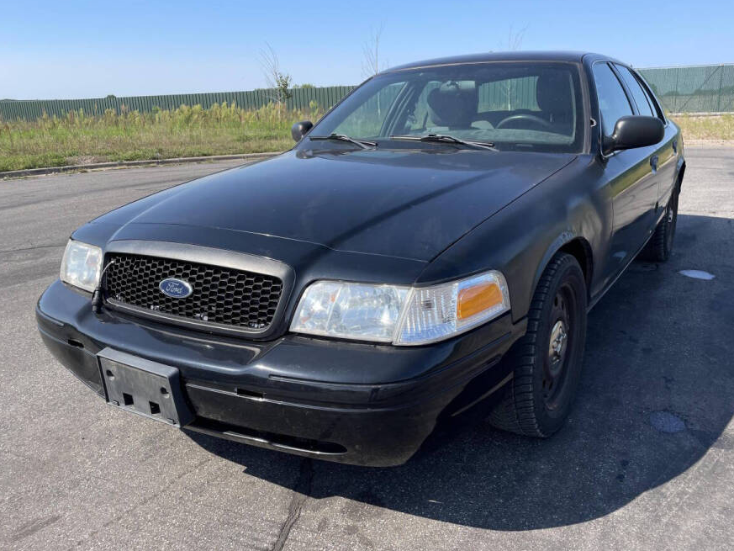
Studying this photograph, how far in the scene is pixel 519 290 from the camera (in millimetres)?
2034

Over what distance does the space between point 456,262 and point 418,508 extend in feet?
2.95

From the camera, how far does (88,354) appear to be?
216 centimetres

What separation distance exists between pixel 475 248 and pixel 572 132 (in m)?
1.41

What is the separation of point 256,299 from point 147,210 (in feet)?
2.71

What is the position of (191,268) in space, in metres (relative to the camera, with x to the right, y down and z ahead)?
(-0.58, -0.02, 2.03)

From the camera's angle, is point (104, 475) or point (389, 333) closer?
point (389, 333)

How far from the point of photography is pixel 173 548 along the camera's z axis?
1960 mm

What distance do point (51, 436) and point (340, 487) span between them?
1.32 meters

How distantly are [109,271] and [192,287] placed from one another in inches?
18.0

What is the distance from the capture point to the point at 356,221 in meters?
2.09

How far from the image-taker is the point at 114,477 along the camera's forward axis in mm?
2336

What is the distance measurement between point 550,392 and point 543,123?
1.41m

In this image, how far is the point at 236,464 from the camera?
241 cm

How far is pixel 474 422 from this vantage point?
1989 millimetres

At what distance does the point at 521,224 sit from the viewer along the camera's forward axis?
2.13 m

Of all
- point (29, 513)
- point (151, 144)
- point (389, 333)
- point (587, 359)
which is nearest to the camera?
point (389, 333)

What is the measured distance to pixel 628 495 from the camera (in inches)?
84.1

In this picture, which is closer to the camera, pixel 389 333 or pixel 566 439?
pixel 389 333

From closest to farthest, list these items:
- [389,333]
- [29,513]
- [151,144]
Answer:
[389,333] → [29,513] → [151,144]

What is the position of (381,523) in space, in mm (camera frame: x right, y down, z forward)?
(49, 833, 2048)

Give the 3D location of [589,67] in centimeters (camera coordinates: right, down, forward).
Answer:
(122, -114, 328)

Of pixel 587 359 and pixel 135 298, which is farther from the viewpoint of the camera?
pixel 587 359
